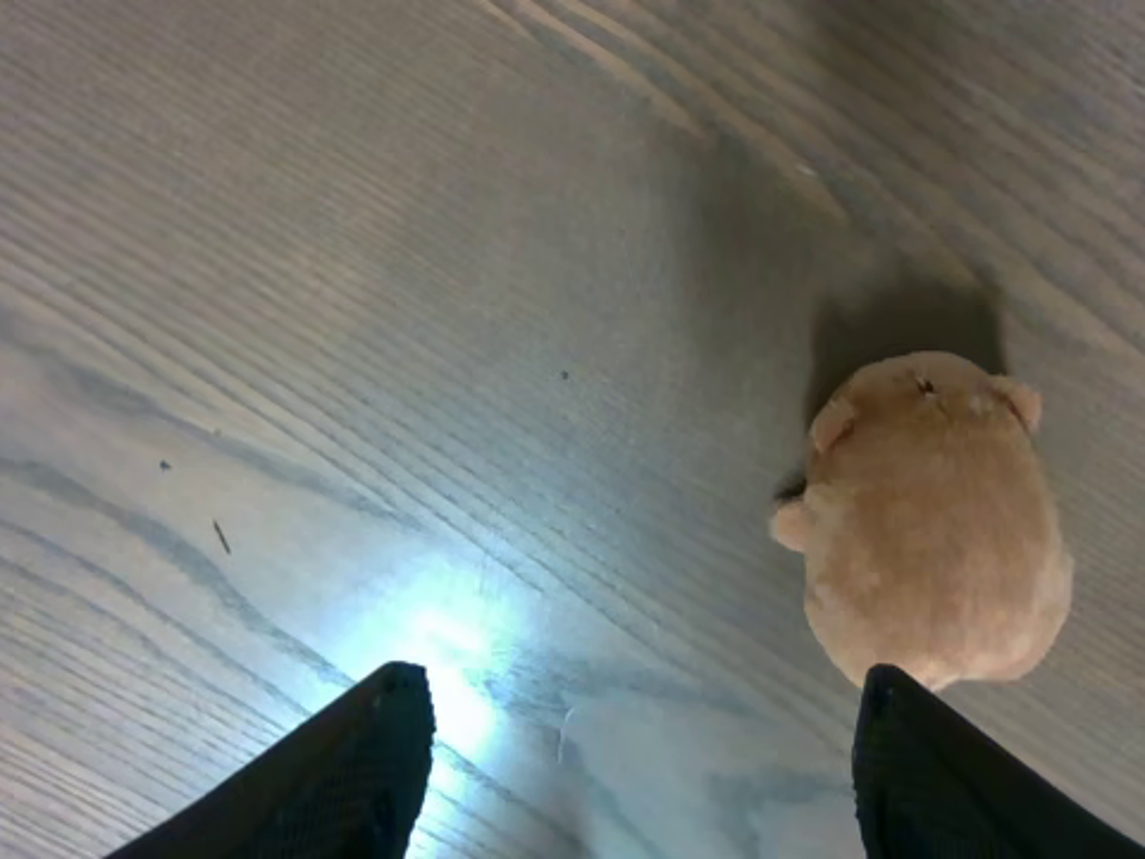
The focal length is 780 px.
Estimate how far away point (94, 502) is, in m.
0.295
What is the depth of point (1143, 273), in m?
0.298
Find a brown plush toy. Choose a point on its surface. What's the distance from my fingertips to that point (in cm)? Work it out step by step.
Where the fingertips would meet: pixel (623, 705), depth: about 9.5 cm
Brown plush toy: pixel (919, 523), depth: about 21.9 cm
Forward = object depth - fingertip depth = 21.9 - 9.5 = 12.4 cm
Right of the fingertips: about 8.2 cm
Down from the fingertips: about -0.7 cm
Distance = sqrt(forward^2 + right^2 + down^2) = sqrt(12.4^2 + 8.2^2 + (-0.7)^2) = 14.9 cm
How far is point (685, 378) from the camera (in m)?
0.297
